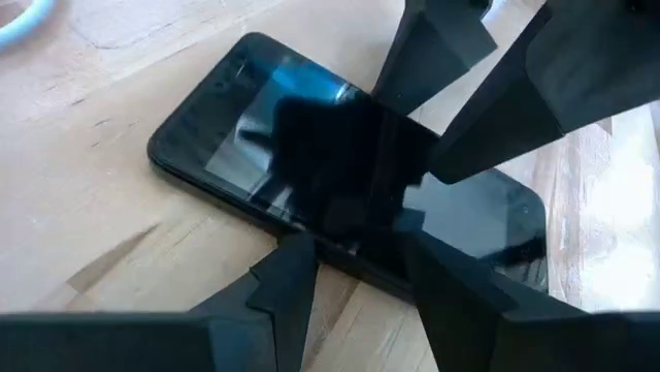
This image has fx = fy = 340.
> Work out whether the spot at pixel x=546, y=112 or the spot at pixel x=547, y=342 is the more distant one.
spot at pixel x=546, y=112
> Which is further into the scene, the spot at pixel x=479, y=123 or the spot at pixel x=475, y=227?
spot at pixel x=475, y=227
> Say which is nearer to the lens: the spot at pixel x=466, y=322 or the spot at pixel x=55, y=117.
spot at pixel x=466, y=322
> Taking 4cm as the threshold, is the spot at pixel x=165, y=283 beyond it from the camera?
yes
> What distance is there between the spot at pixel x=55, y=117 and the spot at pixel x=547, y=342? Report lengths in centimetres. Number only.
13.9
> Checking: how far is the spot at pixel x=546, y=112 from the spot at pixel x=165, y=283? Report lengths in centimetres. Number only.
12.3
